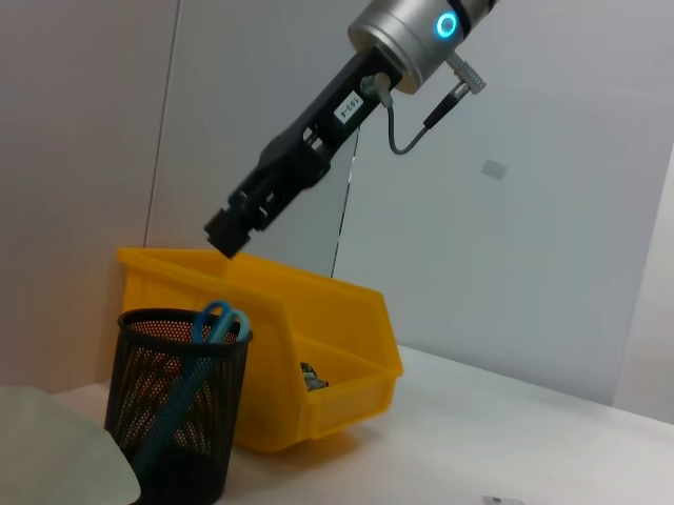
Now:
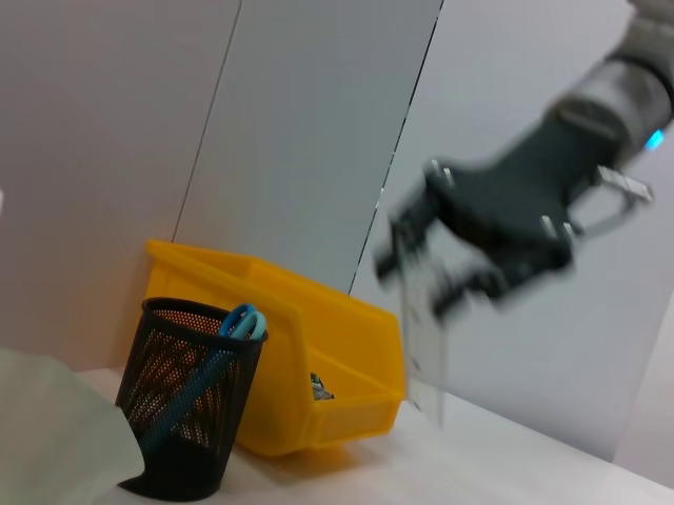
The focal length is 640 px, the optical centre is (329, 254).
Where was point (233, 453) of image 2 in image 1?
[233, 455]
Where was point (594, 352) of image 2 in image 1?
[581, 301]
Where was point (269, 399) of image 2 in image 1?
[262, 396]
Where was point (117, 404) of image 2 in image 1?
[106, 427]
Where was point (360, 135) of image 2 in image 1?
hidden
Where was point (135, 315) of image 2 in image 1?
[114, 327]
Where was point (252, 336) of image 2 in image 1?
[237, 338]
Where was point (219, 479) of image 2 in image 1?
[222, 485]
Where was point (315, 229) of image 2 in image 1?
[289, 212]
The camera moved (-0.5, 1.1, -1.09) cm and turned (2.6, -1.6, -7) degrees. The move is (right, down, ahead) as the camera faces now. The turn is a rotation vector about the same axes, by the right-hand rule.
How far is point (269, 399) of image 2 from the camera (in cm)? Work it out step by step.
Match in image 1: (262, 396)
Lens distortion: small
Without the rotation = (262, 396) rotated by (-2.6, 1.6, 7) degrees = (261, 418)
Shift in y = 418 - 399 = 19 px
Pixels from centre = 418 - 254 = 164 px
Depth = (focal length · move down - pixels from centre · move ahead) / shift = (640 · 1.1 - 164 · (-1.09)) / 19 = (704 - (-178.76)) / 19 = 882.76 / 19 = 46.5 cm
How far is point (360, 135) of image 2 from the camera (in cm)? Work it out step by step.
Match in image 1: hidden, so can't triangulate
Estimated depth ≈ 82.4 cm
